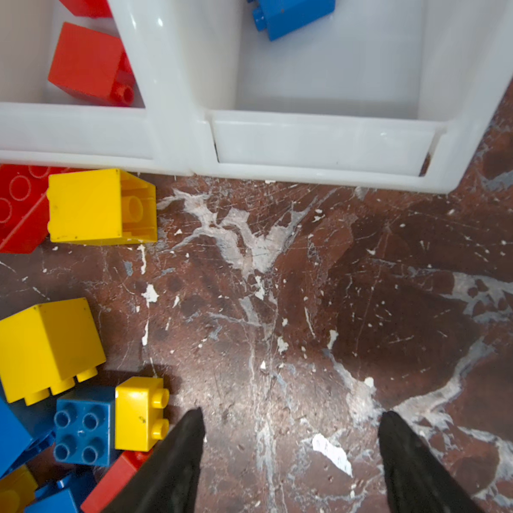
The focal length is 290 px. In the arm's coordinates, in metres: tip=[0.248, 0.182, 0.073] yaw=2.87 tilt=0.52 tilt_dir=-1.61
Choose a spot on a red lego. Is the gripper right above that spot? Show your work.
Red lego: at (91, 72)
Going straight down, the gripper lands at: (306, 360)
Gap right in the image ≈ -0.116 m
Gap up in the image ≈ 0.146 m
Image right, in the arm's axes = (cos(yaw), sin(yaw)) = (cos(2.87), sin(2.87)) = (-0.963, 0.268)
Image up, in the arm's axes = (-sin(yaw), cos(yaw)) = (-0.268, -0.963)
Move = gap right × image right + gap up × image up = -0.116 × (-0.963, 0.268) + 0.146 × (-0.268, -0.963) = (0.073, -0.172) m
Goal = tip + move = (0.248, 0.182) + (0.073, -0.172) = (0.321, 0.010) m
Distance to move = √(0.073² + (-0.172)²) = 0.187 m
Lined up (within 0.02 m)? 0.187 ≥ 0.02, so no
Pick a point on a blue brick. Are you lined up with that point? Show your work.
Blue brick: at (74, 485)
Going straight down, the gripper lands at: (306, 360)
Gap right in the image ≈ -0.129 m
Gap up in the image ≈ -0.068 m
Image right, in the arm's axes = (cos(yaw), sin(yaw)) = (cos(2.87), sin(2.87)) = (-0.963, 0.268)
Image up, in the arm's axes = (-sin(yaw), cos(yaw)) = (-0.268, -0.963)
Move = gap right × image right + gap up × image up = -0.129 × (-0.963, 0.268) + (-0.068) × (-0.268, -0.963) = (0.142, 0.031) m
Goal = tip + move = (0.248, 0.182) + (0.142, 0.031) = (0.390, 0.213) m
Distance to move = √(0.142² + 0.031²) = 0.145 m
Lined up (within 0.02 m)? 0.145 ≥ 0.02, so no
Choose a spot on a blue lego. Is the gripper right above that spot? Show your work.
Blue lego: at (3, 431)
Going straight down, the gripper lands at: (306, 360)
Gap right in the image ≈ -0.152 m
Gap up in the image ≈ -0.032 m
Image right, in the arm's axes = (cos(yaw), sin(yaw)) = (cos(2.87), sin(2.87)) = (-0.963, 0.268)
Image up, in the arm's axes = (-sin(yaw), cos(yaw)) = (-0.268, -0.963)
Move = gap right × image right + gap up × image up = -0.152 × (-0.963, 0.268) + (-0.032) × (-0.268, -0.963) = (0.155, -0.010) m
Goal = tip + move = (0.248, 0.182) + (0.155, -0.010) = (0.403, 0.172) m
Distance to move = √(0.155² + (-0.010)²) = 0.155 m
Lined up (within 0.02 m)? 0.155 ≥ 0.02, so no
